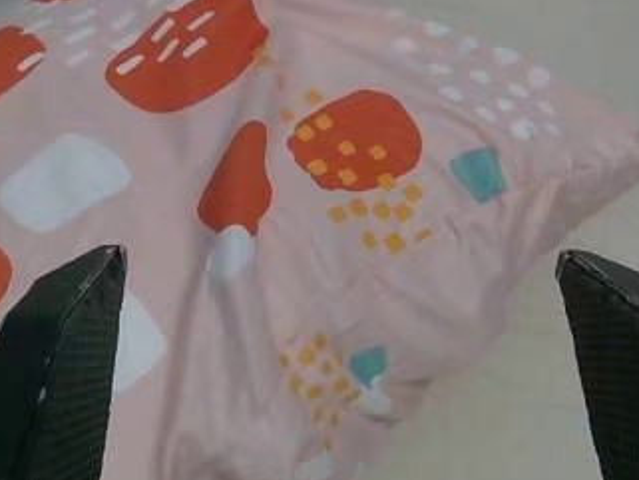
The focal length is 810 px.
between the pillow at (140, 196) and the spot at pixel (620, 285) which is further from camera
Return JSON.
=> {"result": "pillow at (140, 196)"}
